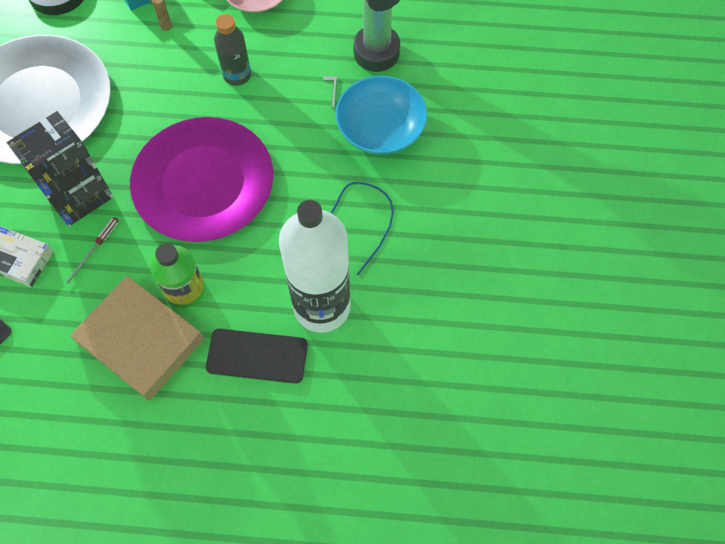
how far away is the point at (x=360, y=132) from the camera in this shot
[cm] 138 centimetres
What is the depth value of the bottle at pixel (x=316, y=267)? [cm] 102 centimetres
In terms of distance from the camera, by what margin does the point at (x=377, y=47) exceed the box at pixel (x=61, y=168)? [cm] 20 centimetres
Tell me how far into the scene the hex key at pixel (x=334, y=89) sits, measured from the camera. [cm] 141 centimetres
